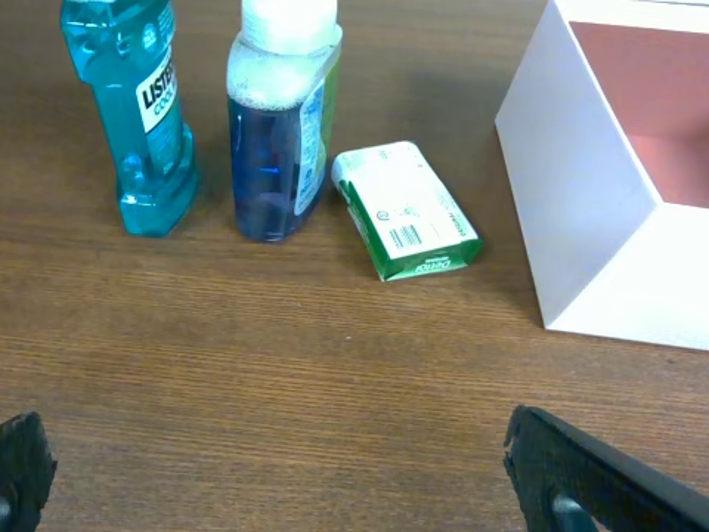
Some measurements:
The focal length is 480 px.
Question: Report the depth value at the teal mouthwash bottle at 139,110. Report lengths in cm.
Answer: 21.7

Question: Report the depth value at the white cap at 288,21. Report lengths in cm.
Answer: 20.1

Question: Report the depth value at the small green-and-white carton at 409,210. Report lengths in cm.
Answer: 26.8

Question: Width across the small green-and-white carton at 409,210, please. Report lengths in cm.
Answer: 5.8

